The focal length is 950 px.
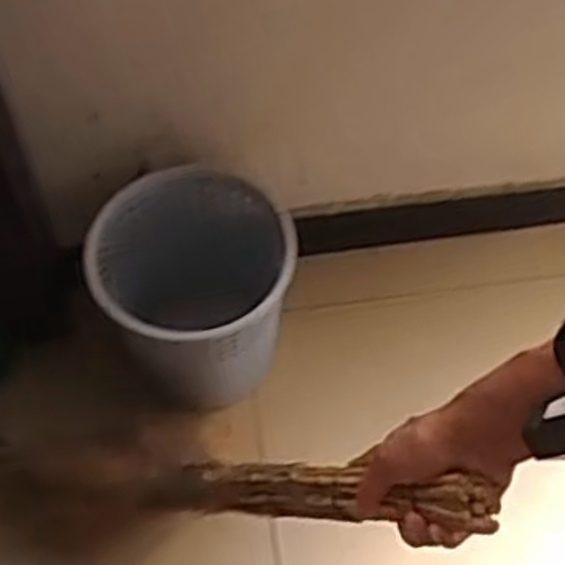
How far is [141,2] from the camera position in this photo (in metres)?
0.937

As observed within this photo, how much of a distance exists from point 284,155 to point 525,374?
675 millimetres

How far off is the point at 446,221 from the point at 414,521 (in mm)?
751

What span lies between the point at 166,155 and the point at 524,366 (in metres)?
0.666

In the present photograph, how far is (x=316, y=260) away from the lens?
1331 millimetres

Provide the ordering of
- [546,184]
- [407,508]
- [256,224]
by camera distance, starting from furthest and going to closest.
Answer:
[546,184] → [256,224] → [407,508]

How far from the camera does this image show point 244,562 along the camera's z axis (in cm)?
114.2

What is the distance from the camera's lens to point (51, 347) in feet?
3.688

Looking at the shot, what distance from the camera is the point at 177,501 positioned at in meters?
0.974

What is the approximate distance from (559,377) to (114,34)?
2.021ft

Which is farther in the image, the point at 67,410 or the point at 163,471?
the point at 67,410

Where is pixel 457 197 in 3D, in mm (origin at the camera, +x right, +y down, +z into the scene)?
(234, -115, 1278)

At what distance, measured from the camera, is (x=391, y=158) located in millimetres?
1212

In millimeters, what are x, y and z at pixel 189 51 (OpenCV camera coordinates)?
(-101, -249, 1011)

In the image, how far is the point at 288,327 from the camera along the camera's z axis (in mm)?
1289

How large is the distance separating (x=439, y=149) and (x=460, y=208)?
11.6 cm

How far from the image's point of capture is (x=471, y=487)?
1.917 ft

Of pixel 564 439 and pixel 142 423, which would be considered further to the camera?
pixel 142 423

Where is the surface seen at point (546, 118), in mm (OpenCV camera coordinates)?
(331, -206, 1195)

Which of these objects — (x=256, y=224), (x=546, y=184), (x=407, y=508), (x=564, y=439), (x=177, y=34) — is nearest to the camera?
(x=564, y=439)

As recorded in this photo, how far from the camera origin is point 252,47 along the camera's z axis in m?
1.029

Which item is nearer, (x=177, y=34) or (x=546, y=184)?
(x=177, y=34)

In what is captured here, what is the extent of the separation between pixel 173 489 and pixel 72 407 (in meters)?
0.219
